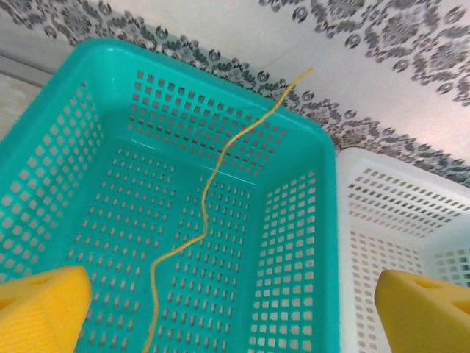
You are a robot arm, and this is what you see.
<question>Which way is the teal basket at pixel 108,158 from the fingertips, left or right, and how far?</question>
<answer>0.135 m left</answer>
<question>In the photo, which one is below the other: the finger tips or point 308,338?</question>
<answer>Point 308,338</answer>
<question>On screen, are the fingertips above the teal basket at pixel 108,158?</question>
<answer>No</answer>
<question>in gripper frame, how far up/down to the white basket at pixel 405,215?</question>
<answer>0.139 m down</answer>
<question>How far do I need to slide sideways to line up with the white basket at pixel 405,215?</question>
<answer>0.231 m right</answer>
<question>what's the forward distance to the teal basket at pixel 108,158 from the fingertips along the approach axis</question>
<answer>Approximately 0.220 m</answer>
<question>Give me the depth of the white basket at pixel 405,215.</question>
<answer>Approximately 0.382 m</answer>
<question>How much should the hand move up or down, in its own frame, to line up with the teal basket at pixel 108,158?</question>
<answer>0.045 m down</answer>
